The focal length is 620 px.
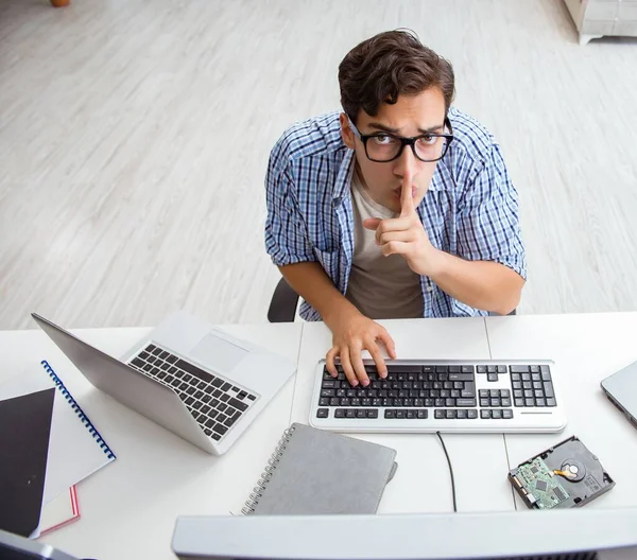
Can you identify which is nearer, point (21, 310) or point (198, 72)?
point (21, 310)

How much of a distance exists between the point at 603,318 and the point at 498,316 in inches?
8.0

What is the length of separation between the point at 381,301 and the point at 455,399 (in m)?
0.45

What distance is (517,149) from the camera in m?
2.91

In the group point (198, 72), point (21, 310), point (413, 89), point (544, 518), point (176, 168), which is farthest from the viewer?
point (198, 72)

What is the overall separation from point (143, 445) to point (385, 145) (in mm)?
693

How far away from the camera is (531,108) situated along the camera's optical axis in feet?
10.3

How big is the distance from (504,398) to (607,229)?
5.53 ft

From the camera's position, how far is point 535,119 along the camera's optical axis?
308 centimetres

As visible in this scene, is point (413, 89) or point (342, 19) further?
point (342, 19)

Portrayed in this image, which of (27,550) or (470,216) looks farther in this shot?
(470,216)

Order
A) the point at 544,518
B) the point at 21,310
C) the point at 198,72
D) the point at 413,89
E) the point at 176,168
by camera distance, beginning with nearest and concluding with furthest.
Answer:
the point at 544,518
the point at 413,89
the point at 21,310
the point at 176,168
the point at 198,72

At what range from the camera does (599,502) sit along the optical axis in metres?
0.95

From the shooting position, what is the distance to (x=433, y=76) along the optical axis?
1.07 meters

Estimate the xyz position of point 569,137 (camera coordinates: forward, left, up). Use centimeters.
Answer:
(295, -120, 68)

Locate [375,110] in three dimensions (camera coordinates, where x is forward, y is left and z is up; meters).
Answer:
(1.06, -0.10, 0.29)

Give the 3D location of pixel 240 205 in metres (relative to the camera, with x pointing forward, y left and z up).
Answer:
(2.83, 0.36, 0.34)

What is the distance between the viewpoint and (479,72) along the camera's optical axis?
3436mm

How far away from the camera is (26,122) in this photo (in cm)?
352

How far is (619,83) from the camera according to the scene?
3.26 metres

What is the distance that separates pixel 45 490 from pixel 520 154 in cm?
249

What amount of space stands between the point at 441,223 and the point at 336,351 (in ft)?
1.17

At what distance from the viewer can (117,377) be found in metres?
1.04
